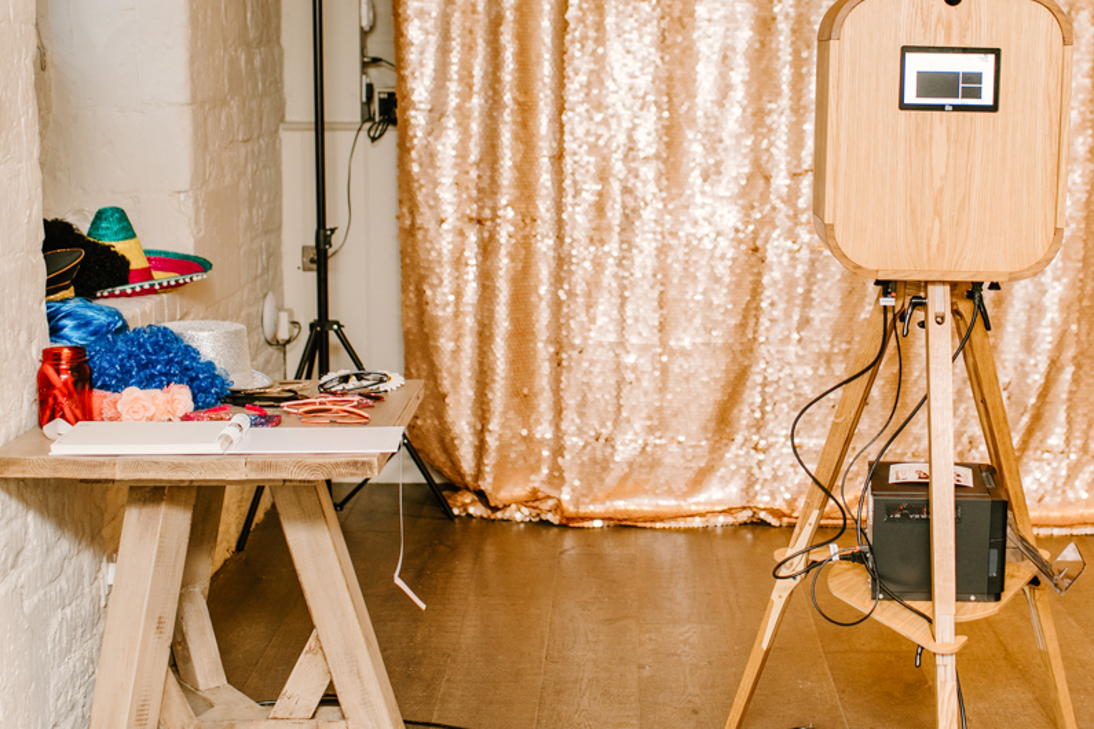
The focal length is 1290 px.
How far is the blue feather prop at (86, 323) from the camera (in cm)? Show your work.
Edge pixels: (48, 331), (125, 320)
Real size ≈ 13.6 cm
Size in pixels = √((125 - 48)² + (331 - 320)²) = 78 px
Distance from the camera = focal length × real size / size in pixels = 1290 × 13.6 / 78 = 224.9 cm
